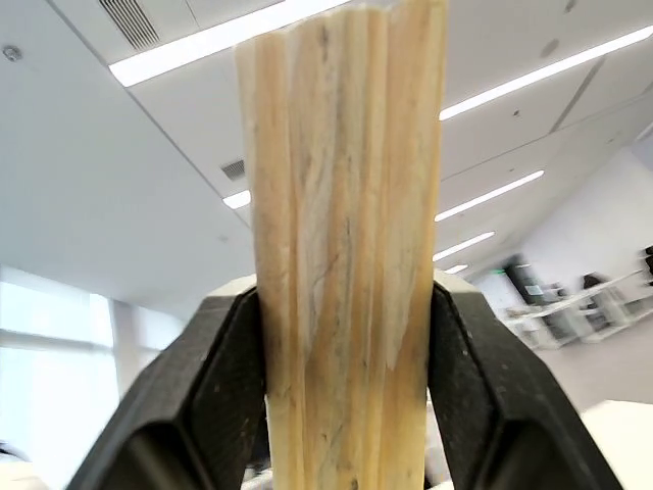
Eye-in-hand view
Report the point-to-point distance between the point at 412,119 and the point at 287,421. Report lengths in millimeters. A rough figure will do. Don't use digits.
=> Eighty-two millimetres
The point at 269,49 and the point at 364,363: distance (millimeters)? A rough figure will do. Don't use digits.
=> Seventy-seven millimetres
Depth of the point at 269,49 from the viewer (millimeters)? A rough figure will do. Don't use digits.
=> Seventy-one millimetres
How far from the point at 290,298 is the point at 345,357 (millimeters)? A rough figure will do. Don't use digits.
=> Twenty millimetres
